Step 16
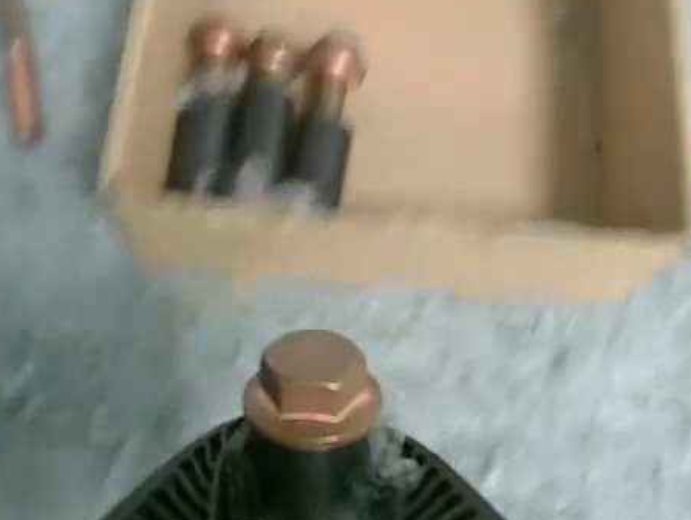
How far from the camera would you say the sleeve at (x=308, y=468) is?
It's about 0.10 m away.
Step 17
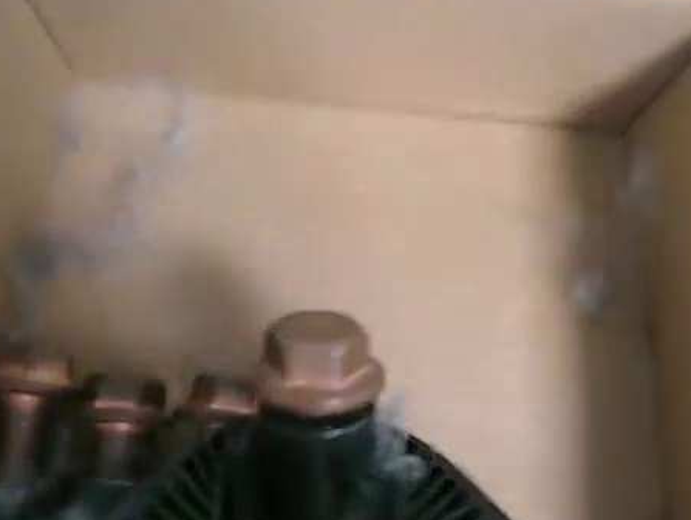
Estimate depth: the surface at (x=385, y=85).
Its depth is about 0.18 m.
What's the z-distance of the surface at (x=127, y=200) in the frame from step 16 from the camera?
Its depth is about 0.18 m.
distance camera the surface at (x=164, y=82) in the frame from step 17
Close to 0.18 m.
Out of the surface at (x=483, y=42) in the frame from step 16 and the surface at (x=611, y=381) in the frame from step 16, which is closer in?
I'd say the surface at (x=611, y=381) in the frame from step 16.
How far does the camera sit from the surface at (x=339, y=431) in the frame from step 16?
It's about 0.10 m away.
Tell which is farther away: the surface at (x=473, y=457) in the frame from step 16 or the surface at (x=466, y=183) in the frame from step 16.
The surface at (x=466, y=183) in the frame from step 16, I'd say.
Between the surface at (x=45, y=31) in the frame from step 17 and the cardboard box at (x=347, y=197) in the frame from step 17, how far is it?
Best guess: 0.08 m.
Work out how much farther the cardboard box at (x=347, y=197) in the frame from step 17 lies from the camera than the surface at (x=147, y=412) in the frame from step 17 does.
Looks like 0.04 m.
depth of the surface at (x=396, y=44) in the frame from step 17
Somewhere near 0.17 m.
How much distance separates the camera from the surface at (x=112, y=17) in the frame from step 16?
0.26 m.
